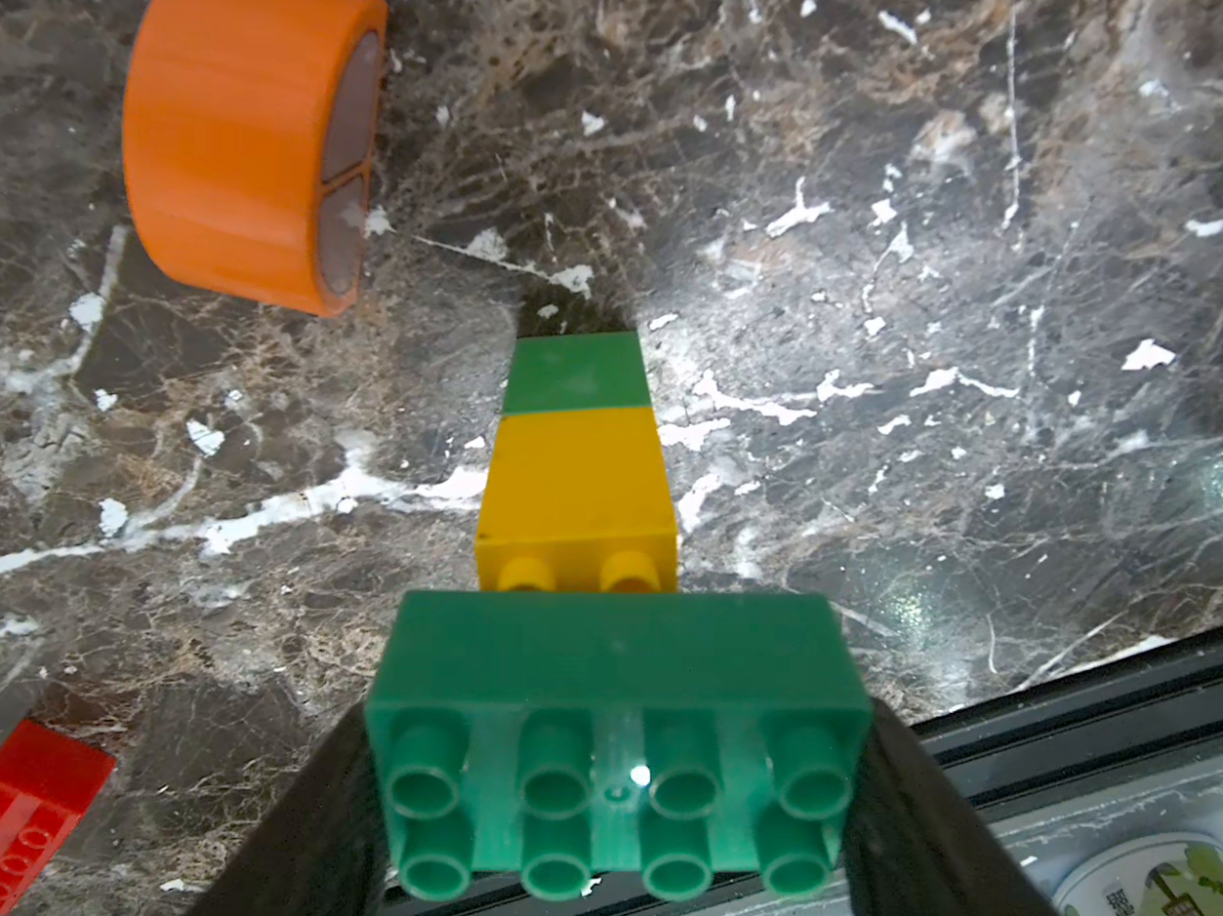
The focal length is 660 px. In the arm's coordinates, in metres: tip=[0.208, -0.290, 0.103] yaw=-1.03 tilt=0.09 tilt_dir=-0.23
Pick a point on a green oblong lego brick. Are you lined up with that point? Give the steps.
Green oblong lego brick: at (619, 742)
Going straight down, the gripper lands at: (610, 739)
Offset right in the image ~ 0.001 m
Offset up in the image ~ 0.013 m
Image right, in the arm's axes = (cos(yaw), sin(yaw)) = (cos(-1.03), sin(-1.03)) = (0.515, -0.857)
Image up, in the arm's axes = (-sin(yaw), cos(yaw)) = (0.857, 0.515)
Move = offset right * image right + offset up * image up = 0.001 * (0.515, -0.857) + 0.013 * (0.857, 0.515) = (0.012, 0.006) m
Goal = tip + move = (0.208, -0.290) + (0.012, 0.006) = (0.220, -0.284) m
Distance to move = sqrt(0.012**2 + 0.006**2) = 0.013 m
Lined up (within 0.02 m)? 0.013 < 0.02, so yes
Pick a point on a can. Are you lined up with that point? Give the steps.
Can: at (1172, 907)
Going straight down, the gripper lands at: (610, 739)
Offset right in the image ~ 0.218 m
Offset up in the image ~ -0.190 m
Image right, in the arm's axes = (cos(yaw), sin(yaw)) = (cos(-1.03), sin(-1.03)) = (0.515, -0.857)
Image up, in the arm's axes = (-sin(yaw), cos(yaw)) = (0.857, 0.515)
Move = offset right * image right + offset up * image up = 0.218 * (0.515, -0.857) + (-0.190) * (0.857, 0.515) = (-0.051, -0.285) m
Goal = tip + move = (0.208, -0.290) + (-0.051, -0.285) = (0.157, -0.575) m
Distance to move = sqrt((-0.051)**2 + (-0.285)**2) = 0.290 m
Lined up (within 0.02 m)? 0.290 >= 0.02, so no
